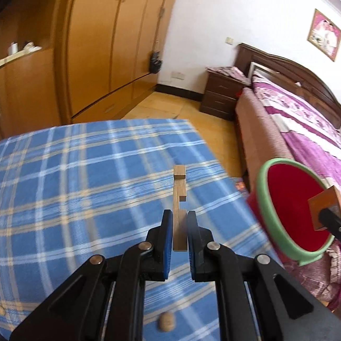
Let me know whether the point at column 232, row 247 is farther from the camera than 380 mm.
nope
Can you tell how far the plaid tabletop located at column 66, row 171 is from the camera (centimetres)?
~24 cm
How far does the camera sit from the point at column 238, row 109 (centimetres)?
~149 cm
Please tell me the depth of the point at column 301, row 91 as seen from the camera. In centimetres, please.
~139 cm
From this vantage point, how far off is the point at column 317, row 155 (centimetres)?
~53 cm
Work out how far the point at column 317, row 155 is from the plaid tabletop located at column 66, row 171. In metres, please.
~0.94 m
